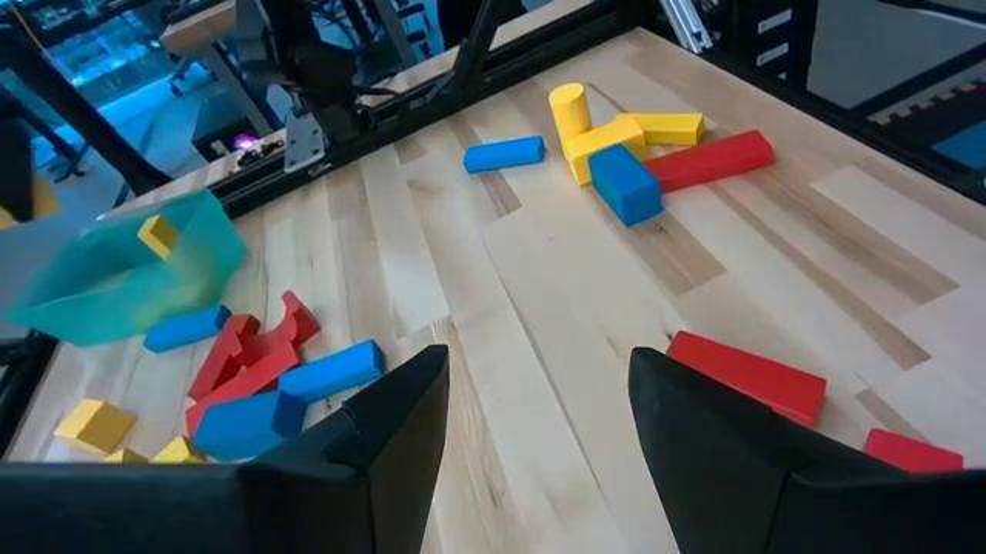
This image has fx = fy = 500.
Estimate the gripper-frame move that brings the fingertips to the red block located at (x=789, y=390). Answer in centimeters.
13.2 centimeters to the right, 7.7 centimeters down and 11.3 centimeters forward.
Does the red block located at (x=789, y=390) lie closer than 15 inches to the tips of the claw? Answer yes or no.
Yes
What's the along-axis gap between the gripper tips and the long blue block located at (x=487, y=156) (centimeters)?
About 39.0 centimeters.
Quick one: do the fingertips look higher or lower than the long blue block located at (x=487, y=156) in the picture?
Lower.
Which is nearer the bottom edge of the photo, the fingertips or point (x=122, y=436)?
Point (x=122, y=436).
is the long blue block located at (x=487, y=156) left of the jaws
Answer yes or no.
Yes
